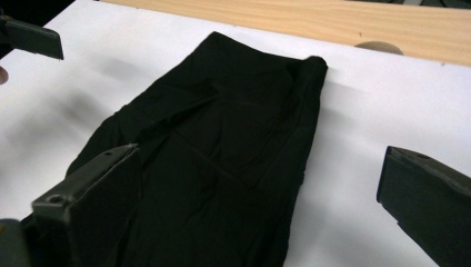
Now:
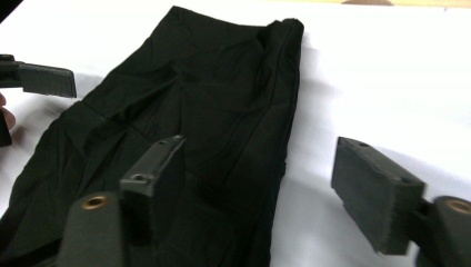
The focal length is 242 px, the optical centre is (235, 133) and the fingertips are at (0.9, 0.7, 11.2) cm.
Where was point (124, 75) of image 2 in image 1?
[168, 85]
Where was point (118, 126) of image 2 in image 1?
[162, 129]
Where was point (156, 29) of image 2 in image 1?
[196, 49]
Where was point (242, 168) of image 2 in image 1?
[272, 173]
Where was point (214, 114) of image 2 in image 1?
[249, 128]
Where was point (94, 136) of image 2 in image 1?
[143, 135]
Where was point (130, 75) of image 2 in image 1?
[173, 86]
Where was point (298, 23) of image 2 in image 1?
[323, 64]
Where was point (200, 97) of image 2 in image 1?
[237, 113]
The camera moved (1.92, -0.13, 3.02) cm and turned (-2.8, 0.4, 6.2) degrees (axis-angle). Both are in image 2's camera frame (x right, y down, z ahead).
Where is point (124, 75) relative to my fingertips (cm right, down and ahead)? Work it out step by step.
In image 1: (168, 85)
Lens distortion: small
Without the rotation = (168, 85) rotated by (2.8, -0.4, -6.2) degrees = (160, 80)
Shift in x = 160 - 124 = 36 px
Pixels from centre = 160 - 235 = -75 px
Depth = (focal length * move right - pixels from centre * move ahead) / shift = (242 * 1.92 - (-75) * 3.02) / 36 = (464.64 - (-226.5)) / 36 = 691.14 / 36 = 19.2 cm
Right of the camera = (x - centre x) * depth / focal length = (124 - 235) * 19.2 / 242 = -8.8 cm
Down from the camera = (y - centre y) * depth / focal length = (75 - 133) * 19.2 / 242 = -4.6 cm
From the fingertips = (right, down, depth) - fingertips = (-8.8, -4.6, 19.2) - (0.9, 0.7, 11.2) = (-9.7, -5.3, 8.0) cm
Is that point where the fingertips would close? no
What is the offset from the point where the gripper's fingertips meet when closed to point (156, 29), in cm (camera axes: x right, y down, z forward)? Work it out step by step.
In image 1: (196, 49)
Lens distortion: small
Without the rotation = (196, 49) rotated by (2.8, -0.4, -6.2) degrees = (184, 40)
Shift in x = 184 - 156 = 28 px
Pixels from centre = 184 - 235 = -51 px
Depth = (focal length * move right - pixels from centre * move ahead) / shift = (242 * 1.92 - (-51) * 3.02) / 28 = (464.64 - (-154.02)) / 28 = 618.66 / 28 = 22.1 cm
Right of the camera = (x - centre x) * depth / focal length = (156 - 235) * 22.1 / 242 = -7.2 cm
Down from the camera = (y - centre y) * depth / focal length = (29 - 133) * 22.1 / 242 = -9.5 cm
From the fingertips = (right, down, depth) - fingertips = (-7.2, -9.5, 22.1) - (0.9, 0.7, 11.2) = (-8.1, -10.2, 10.9) cm
Is that point where the fingertips would close? no
